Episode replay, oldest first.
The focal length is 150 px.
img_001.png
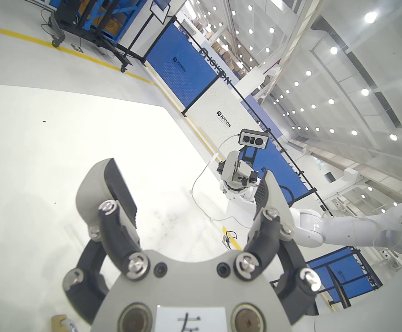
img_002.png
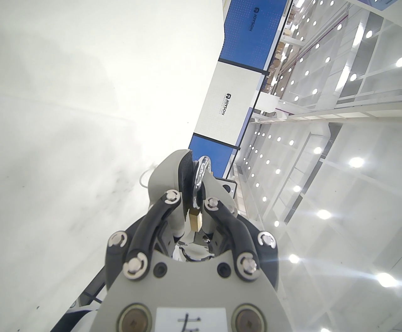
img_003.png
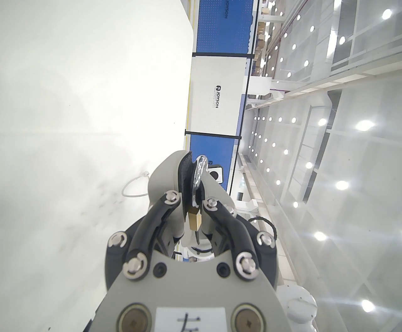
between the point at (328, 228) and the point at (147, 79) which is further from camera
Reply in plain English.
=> Depth comparison of the point at (328, 228) and the point at (147, 79): the farther is the point at (328, 228).
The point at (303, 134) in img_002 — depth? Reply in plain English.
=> Measured from the camera, the point at (303, 134) in img_002 is 831 cm away.
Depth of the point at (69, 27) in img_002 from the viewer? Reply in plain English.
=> From where the picture was taken, the point at (69, 27) in img_002 is about 8 cm away.
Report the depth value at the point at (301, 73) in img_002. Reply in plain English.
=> Relative to the camera, the point at (301, 73) in img_002 sits at a depth of 853 cm.
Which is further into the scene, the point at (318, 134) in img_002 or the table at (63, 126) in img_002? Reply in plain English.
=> Of the point at (318, 134) in img_002 and the table at (63, 126) in img_002, the one with the larger depth is the point at (318, 134) in img_002.
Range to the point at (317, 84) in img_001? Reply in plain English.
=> The point at (317, 84) in img_001 appears at a camera distance of 499 cm.
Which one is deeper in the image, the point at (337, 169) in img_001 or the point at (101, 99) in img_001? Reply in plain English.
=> As for the point at (101, 99) in img_001 and the point at (337, 169) in img_001, the farther away is the point at (337, 169) in img_001.
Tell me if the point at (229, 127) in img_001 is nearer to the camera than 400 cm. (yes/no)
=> Yes
